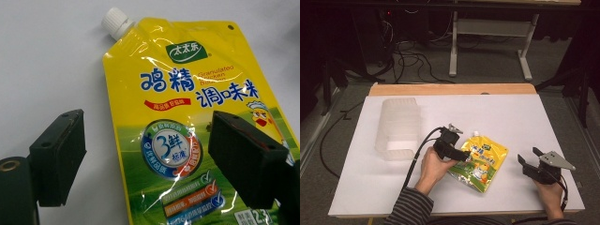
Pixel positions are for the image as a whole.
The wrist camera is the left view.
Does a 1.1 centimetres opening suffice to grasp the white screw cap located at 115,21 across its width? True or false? false
